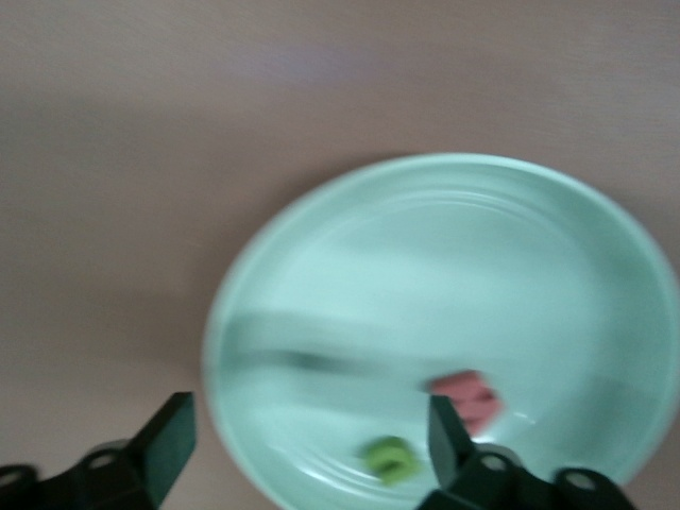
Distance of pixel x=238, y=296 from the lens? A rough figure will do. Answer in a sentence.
From the lens, pixel x=238, y=296 is about 17 cm away.
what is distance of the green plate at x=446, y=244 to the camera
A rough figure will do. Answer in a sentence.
As far as I can tell, the green plate at x=446, y=244 is 18 cm from the camera.
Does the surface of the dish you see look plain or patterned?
It looks plain, with no printed pattern, only soft shadows and shiny reflections.
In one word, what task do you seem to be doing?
Grasping
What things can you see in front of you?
A plate, a pink piece, a green piece, black gripper fingers and a tabletop
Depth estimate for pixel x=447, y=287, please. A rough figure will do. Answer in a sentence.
In camera coordinates, pixel x=447, y=287 has a depth of 18 cm.
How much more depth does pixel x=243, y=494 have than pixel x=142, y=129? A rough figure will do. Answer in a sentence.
The camera's distance to pixel x=243, y=494 is greater than its distance to pixel x=142, y=129 by 6 cm.
